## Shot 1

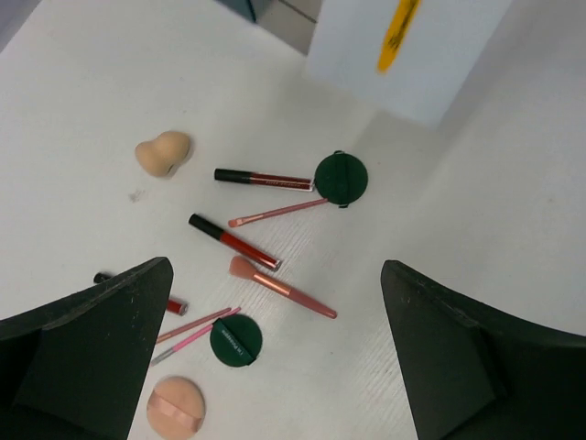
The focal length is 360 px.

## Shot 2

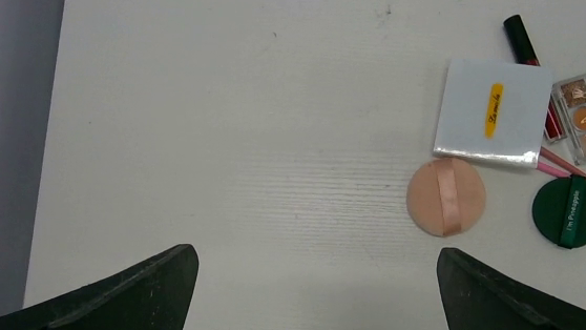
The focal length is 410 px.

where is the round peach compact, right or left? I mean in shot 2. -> right
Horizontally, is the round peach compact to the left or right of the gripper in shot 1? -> left
